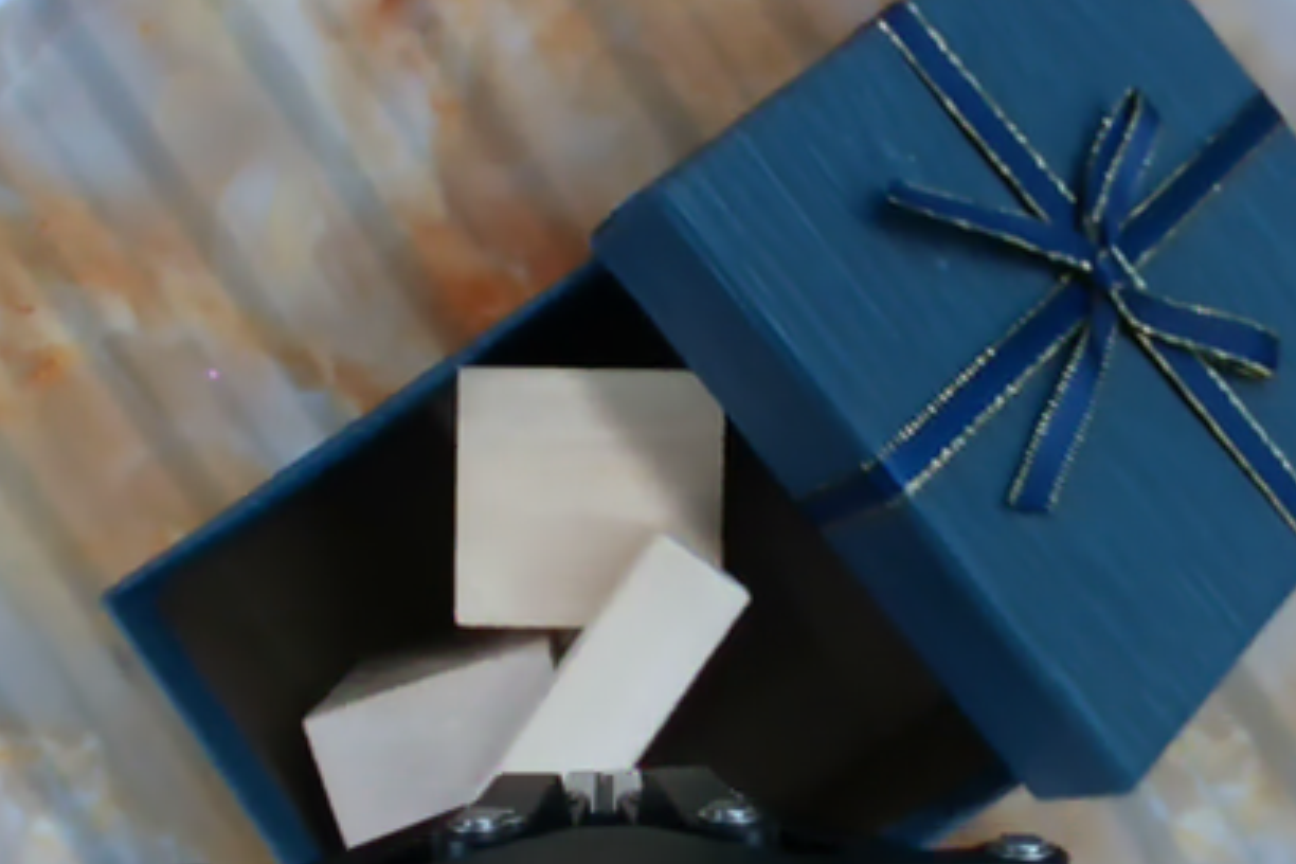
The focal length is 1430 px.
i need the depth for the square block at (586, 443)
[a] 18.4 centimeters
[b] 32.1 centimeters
b
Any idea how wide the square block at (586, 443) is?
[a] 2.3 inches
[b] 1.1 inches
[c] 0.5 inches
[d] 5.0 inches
a
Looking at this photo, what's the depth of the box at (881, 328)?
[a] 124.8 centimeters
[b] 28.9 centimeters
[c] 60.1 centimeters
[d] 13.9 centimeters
b
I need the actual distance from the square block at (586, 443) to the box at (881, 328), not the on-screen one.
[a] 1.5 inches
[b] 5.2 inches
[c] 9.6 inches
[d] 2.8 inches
d
